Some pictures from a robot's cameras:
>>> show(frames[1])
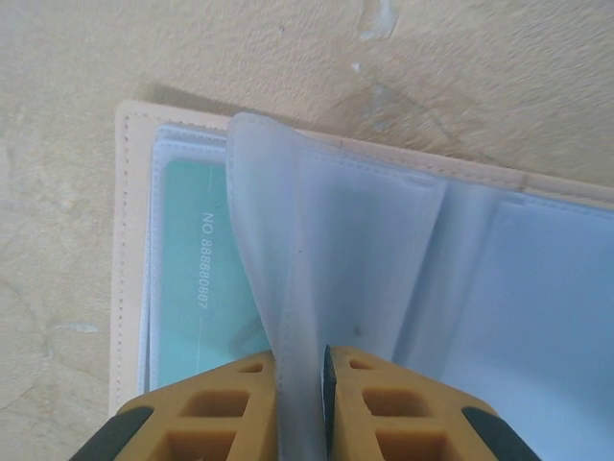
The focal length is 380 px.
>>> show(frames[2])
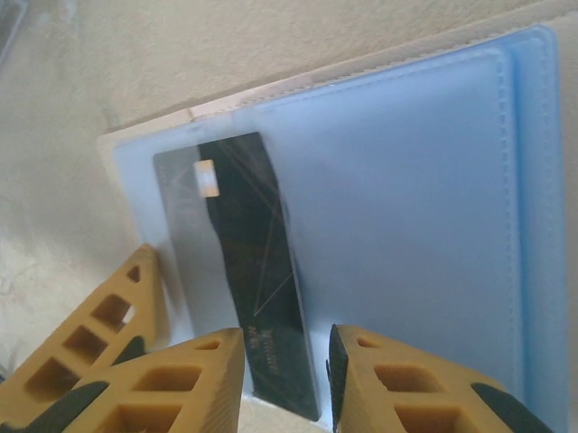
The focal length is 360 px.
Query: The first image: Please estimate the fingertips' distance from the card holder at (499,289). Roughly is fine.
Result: around 5 cm
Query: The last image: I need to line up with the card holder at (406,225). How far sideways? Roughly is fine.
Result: 3 cm right
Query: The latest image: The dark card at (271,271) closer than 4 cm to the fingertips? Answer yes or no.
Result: yes
